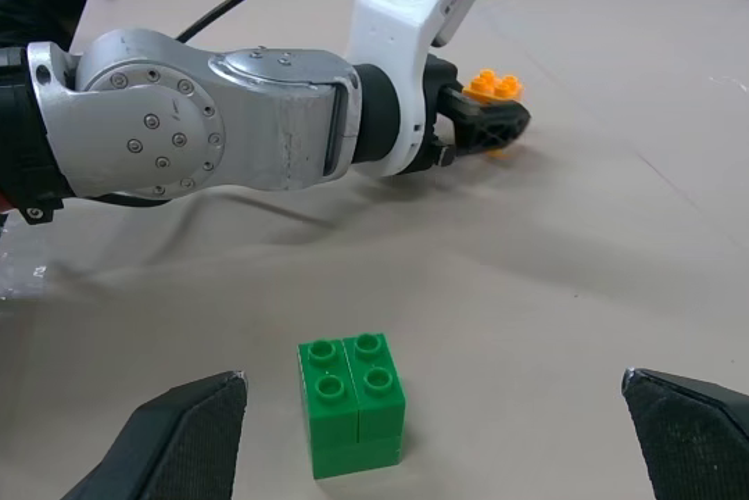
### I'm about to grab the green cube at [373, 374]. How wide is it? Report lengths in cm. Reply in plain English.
The real width of the green cube at [373, 374] is roughly 1.5 cm.

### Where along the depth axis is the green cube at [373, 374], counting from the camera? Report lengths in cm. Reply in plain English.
From the lens, the green cube at [373, 374] is about 18.3 cm away.

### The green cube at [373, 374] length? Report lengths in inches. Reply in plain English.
The physical length of the green cube at [373, 374] comes to roughly 1.5 in.

